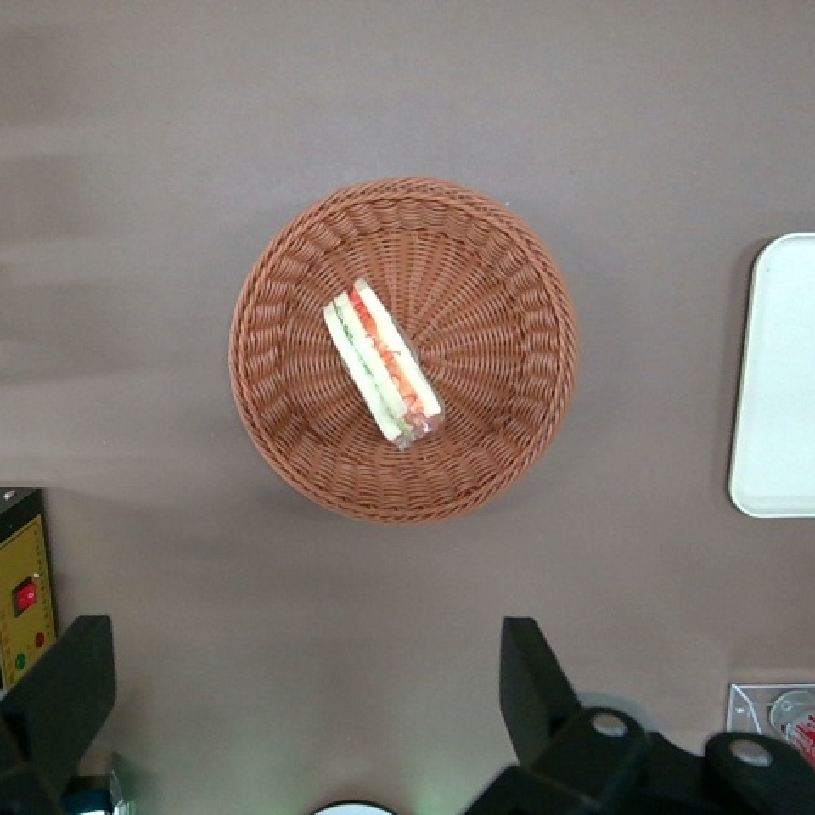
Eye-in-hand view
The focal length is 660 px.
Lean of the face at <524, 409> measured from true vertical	35°
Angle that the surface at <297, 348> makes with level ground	4°
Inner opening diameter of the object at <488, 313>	10.8 inches
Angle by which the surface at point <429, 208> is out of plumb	27°
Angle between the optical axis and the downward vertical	12°
